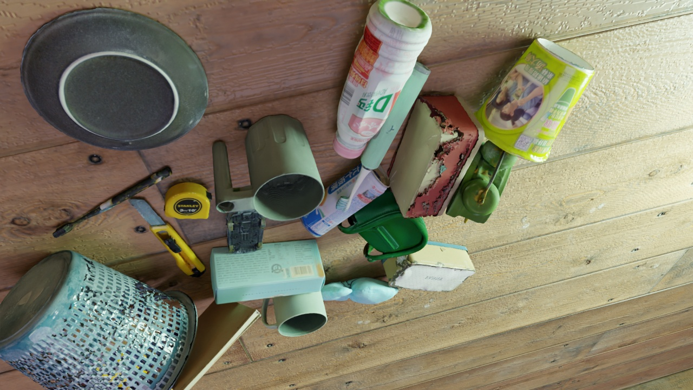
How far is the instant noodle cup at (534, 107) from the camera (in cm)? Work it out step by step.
Opposite edges: (561, 46), (503, 150)
Actual span across the line of sight ≈ 14.9 cm
Span in pixels = √((561 - 503)² + (150 - 46)²) = 119 px
Focal length ≈ 500 px
Depth = focal length · actual span / span in pixels = 500 · 14.9 / 119 = 62.6 cm
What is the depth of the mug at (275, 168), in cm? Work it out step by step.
Opposite edges: (213, 175), (319, 175)
Actual span across the line of sight ≈ 12.7 cm
Span in pixels = 319 - 213 = 106 px
Depth = focal length · actual span / span in pixels = 500 · 12.7 / 106 = 59.9 cm
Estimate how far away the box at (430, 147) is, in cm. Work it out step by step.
Opposite edges: (457, 96), (409, 217)
Actual span across the line of sight ≈ 17.5 cm
Span in pixels = √((457 - 409)² + (217 - 96)²) = 130 px
Depth = focal length · actual span / span in pixels = 500 · 17.5 / 130 = 67.3 cm
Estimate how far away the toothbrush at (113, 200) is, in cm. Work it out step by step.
Opposite edges: (53, 236), (171, 169)
Actual span across the line of sight ≈ 17.4 cm
Span in pixels = √((171 - 53)² + (236 - 169)²) = 136 px
Depth = focal length · actual span / span in pixels = 500 · 17.4 / 136 = 64.0 cm
